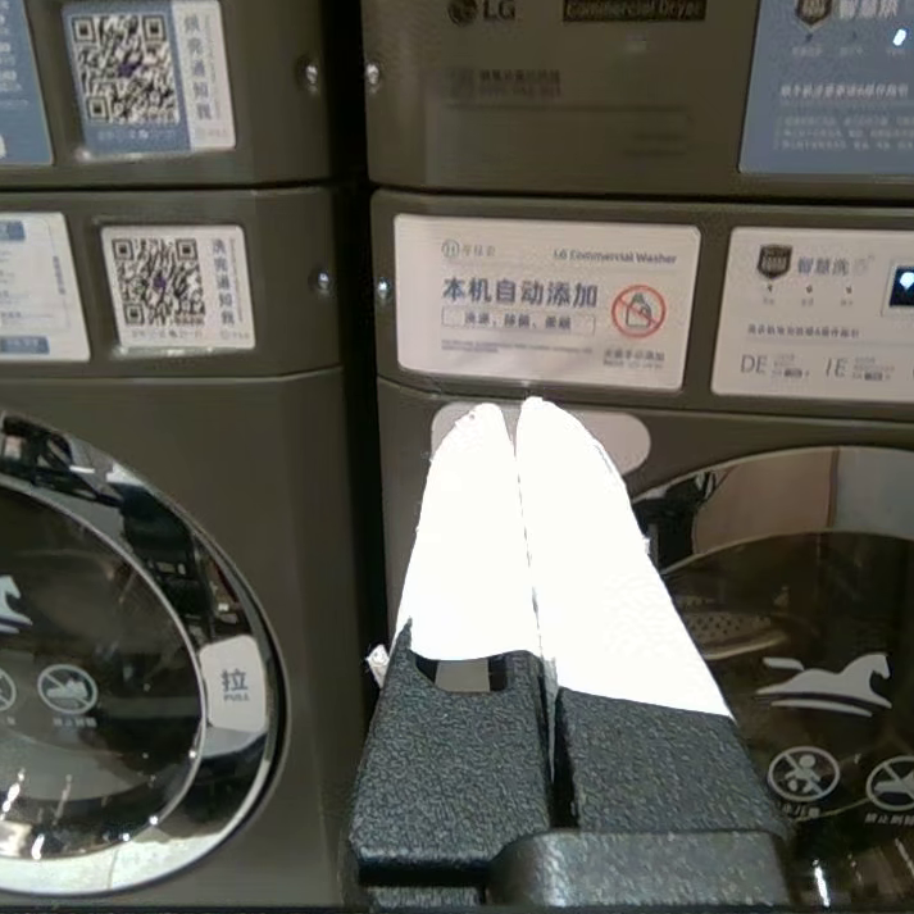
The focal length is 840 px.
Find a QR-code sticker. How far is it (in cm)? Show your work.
Location: (176, 267)
Edges: (111, 288), (248, 287)
Apparent size = sqrt((248 - 111)**2 + (288 - 287)**2) = 137 px
True size ~ 9.7 cm
Depth = focal length * true size / apparent size = 840 * 9.7 / 137 = 59.5 cm
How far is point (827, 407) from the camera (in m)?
0.534
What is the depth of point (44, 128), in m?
0.537
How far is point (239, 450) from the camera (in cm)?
63.9
